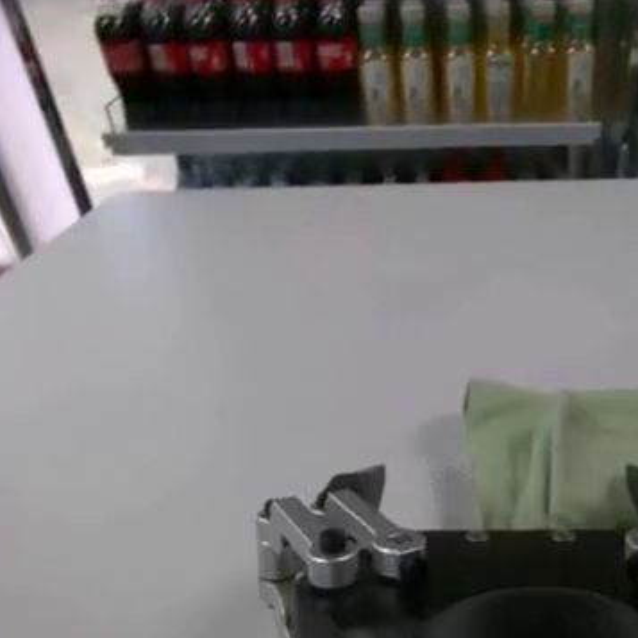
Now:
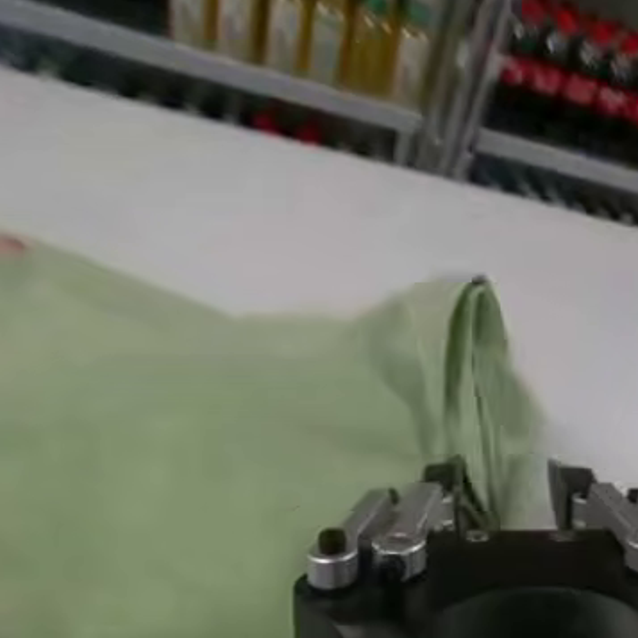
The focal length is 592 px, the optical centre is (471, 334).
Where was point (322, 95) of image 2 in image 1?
[499, 133]
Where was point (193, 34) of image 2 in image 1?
[384, 113]
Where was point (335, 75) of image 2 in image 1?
[510, 111]
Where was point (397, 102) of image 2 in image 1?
[572, 118]
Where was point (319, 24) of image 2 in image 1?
[489, 68]
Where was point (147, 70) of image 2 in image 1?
[346, 156]
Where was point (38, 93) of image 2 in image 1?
[326, 201]
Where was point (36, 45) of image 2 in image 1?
[264, 162]
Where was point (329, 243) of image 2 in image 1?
[612, 269]
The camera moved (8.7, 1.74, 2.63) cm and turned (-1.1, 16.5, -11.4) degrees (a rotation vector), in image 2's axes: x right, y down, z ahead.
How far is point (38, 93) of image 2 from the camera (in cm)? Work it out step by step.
Match in image 1: (326, 201)
Lens distortion: too large to triangulate
Depth by eye ≈ 46.5 cm
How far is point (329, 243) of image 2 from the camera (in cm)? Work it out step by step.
Match in image 1: (612, 269)
Lens distortion: small
With the camera's turn undone = (612, 269) rotated by (1.1, -16.5, 11.4) degrees = (451, 271)
Parallax in x = 451 - 329 = 122 px
Pixels from centre = 451 - 471 = -20 px
Depth = (focal length × move right - pixels from centre × move ahead) / parallax = (592 × 8.7 - (-20) × 2.63) / 122 = (5150.4 - (-52.6)) / 122 = 5203 / 122 = 42.6 cm
